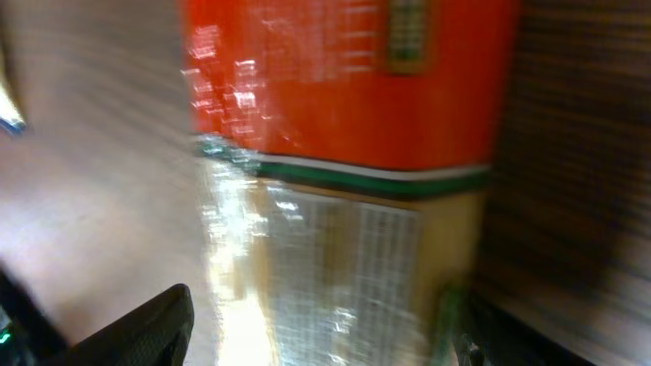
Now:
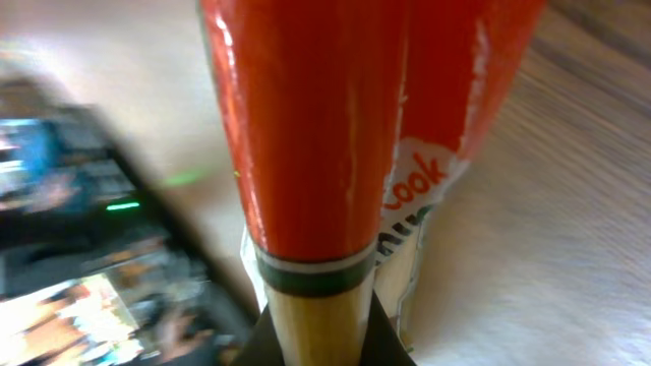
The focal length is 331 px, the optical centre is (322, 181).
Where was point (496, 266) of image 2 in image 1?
[178, 265]
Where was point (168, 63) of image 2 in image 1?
[28, 190]
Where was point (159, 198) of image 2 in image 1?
[47, 321]
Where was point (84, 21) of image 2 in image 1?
out of view
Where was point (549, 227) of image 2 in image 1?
[177, 221]
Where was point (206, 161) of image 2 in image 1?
[61, 262]
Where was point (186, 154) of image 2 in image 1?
[51, 263]
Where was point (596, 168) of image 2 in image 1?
[170, 176]
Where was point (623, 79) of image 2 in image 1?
[154, 127]
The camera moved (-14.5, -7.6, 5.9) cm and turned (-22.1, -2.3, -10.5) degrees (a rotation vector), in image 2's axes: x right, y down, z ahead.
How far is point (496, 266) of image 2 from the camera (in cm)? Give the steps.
Match in image 1: (178, 265)
Lens distortion: small
With the camera's turn undone = (178, 265) rotated by (22.1, 2.3, 10.5) degrees = (194, 110)
Shift in x = 194 - 496 = -302 px
Pixels from centre = 194 - 322 = -128 px
Depth = (focal length * move right - pixels from centre * move ahead) / shift = (331 * (-14.5) - (-128) * 5.9) / (-302) = (-4799.5 - (-755.2)) / (-302) = -4044.3 / (-302) = 13.4 cm
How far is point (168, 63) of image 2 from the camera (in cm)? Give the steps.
Match in image 1: (28, 190)
Lens distortion: small
With the camera's turn undone = (28, 190) rotated by (22.1, 2.3, 10.5) degrees = (39, 1)
Shift in x = 39 - 168 = -129 px
Pixels from centre = 39 - 322 = -283 px
Depth = (focal length * move right - pixels from centre * move ahead) / shift = (331 * (-14.5) - (-283) * 5.9) / (-129) = (-4799.5 - (-1669.7)) / (-129) = -3129.8 / (-129) = 24.3 cm
